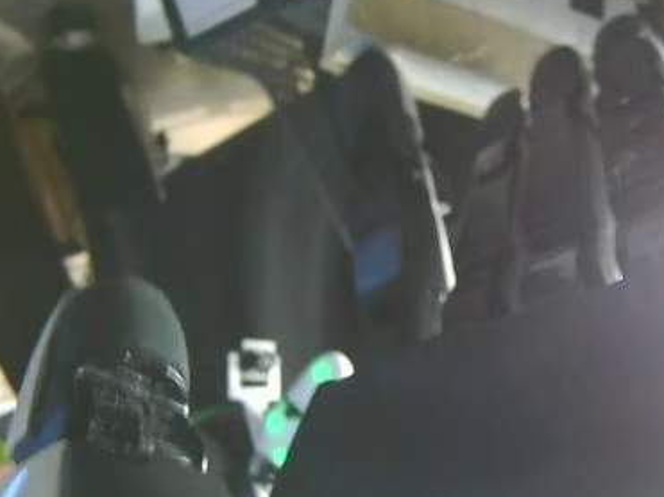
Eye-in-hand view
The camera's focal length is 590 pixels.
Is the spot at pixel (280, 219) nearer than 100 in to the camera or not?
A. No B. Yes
B
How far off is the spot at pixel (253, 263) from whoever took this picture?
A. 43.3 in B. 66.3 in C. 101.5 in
A
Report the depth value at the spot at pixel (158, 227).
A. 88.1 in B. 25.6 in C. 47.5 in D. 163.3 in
C
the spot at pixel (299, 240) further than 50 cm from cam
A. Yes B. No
A
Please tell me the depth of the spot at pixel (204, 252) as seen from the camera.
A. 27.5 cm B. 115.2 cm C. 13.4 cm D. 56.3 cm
B
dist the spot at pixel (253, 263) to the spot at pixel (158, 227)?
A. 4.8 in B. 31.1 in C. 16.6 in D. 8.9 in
D
